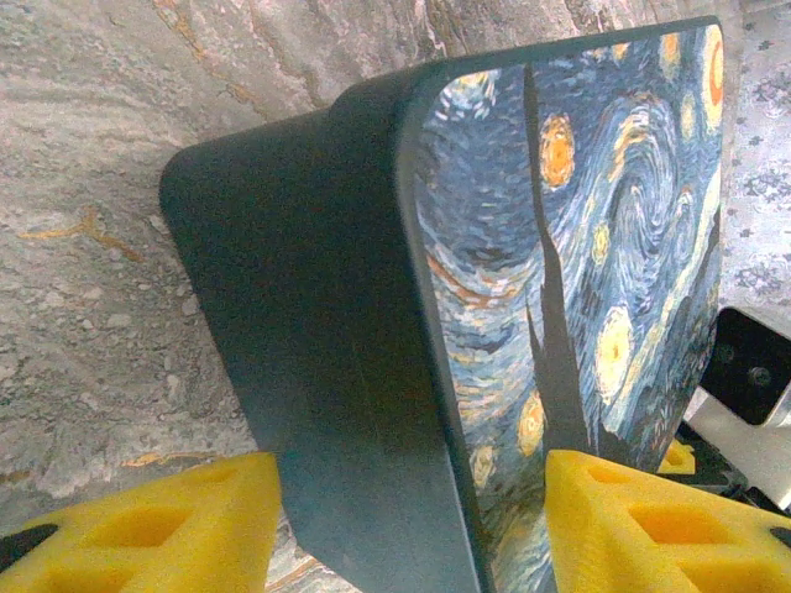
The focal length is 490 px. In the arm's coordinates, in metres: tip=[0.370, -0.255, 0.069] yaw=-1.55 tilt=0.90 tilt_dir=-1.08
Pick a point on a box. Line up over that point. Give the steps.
Box: at (323, 310)
Going straight down, the gripper lands at: (408, 479)
Offset right in the image ≈ -0.020 m
Offset up in the image ≈ 0.034 m
Image right, in the arm's axes = (cos(yaw), sin(yaw)) = (cos(-1.55), sin(-1.55)) = (0.021, -1.000)
Image up, in the arm's axes = (-sin(yaw), cos(yaw)) = (1.000, 0.021)
Move = offset right * image right + offset up * image up = -0.020 * (0.021, -1.000) + 0.034 * (1.000, 0.021) = (0.034, 0.021) m
Goal = tip + move = (0.370, -0.255) + (0.034, 0.021) = (0.404, -0.234) m
Length of the move = sqrt(0.034^2 + 0.021^2) = 0.040 m
Lined up before moving (within 0.02 m)? 0.040 >= 0.02, so no
